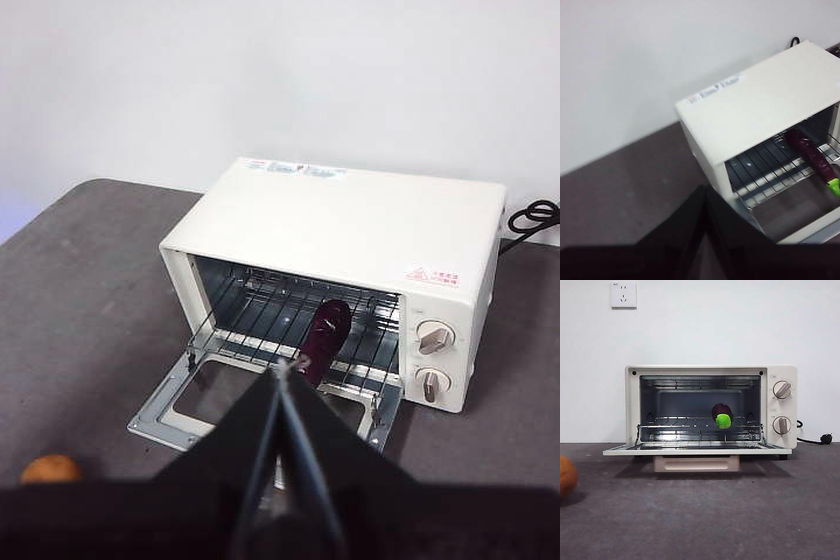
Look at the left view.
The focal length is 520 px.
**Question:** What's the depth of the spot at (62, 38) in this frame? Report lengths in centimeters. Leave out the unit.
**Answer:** 95.7

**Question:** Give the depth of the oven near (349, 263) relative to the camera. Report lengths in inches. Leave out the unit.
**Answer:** 21.4

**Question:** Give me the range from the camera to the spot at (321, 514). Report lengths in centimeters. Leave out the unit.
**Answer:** 8.0

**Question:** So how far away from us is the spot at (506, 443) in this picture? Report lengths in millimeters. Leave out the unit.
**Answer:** 590

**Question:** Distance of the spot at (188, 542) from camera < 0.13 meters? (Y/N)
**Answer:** Y

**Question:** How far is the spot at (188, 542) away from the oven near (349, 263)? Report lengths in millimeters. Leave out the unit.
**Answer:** 499

